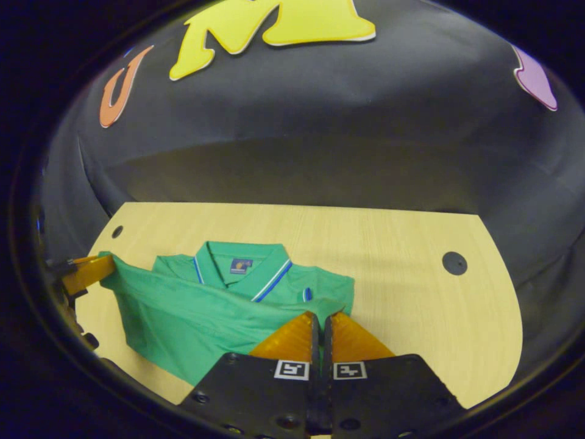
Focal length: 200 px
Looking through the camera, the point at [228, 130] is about 27.1 centimetres away.
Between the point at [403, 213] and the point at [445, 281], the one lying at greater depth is the point at [403, 213].
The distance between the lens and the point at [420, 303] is 21.1 centimetres.
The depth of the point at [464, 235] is 28.4 centimetres.
